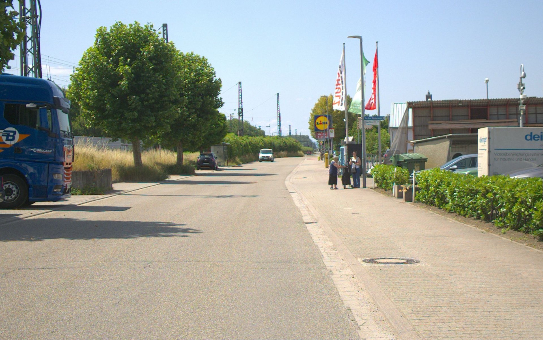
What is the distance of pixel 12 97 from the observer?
27292 millimetres

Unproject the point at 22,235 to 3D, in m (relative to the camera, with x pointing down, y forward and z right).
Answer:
(1.30, 18.53, -4.73)

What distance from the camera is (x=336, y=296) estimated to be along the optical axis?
10624 mm

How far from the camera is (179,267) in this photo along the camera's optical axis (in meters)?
13.2

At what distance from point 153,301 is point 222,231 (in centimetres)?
931

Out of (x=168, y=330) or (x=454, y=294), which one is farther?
(x=454, y=294)

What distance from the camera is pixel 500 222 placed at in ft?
64.0

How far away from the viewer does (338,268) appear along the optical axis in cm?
1320

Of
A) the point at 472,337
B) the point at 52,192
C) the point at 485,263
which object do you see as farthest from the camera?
the point at 52,192

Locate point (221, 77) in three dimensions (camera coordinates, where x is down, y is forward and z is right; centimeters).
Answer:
(-680, 7439, -368)

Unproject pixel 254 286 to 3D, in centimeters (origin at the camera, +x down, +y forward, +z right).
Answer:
(139, 1130, -17)

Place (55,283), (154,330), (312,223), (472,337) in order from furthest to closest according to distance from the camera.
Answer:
(312,223) > (55,283) > (154,330) > (472,337)

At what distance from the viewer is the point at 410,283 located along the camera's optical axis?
36.8ft

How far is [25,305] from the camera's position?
9775 millimetres

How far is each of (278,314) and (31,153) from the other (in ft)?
63.2

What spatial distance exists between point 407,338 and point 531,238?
30.5 feet

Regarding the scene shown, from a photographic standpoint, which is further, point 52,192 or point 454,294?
point 52,192

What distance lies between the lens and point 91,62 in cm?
5472

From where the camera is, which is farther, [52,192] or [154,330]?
[52,192]

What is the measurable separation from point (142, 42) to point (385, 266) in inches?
1734

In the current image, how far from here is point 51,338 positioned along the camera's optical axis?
26.6ft

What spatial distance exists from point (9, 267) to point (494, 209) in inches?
425

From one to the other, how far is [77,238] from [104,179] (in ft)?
65.9
